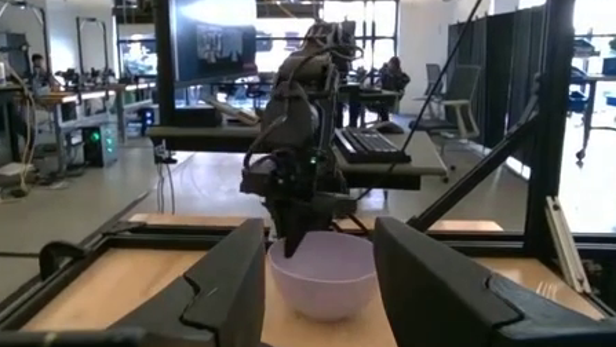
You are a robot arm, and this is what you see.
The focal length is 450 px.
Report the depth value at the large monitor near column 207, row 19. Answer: 1.22 m
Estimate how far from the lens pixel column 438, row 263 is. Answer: 0.08 m
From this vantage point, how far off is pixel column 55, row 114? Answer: 4.41 m
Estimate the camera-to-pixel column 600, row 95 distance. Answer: 5.09 m
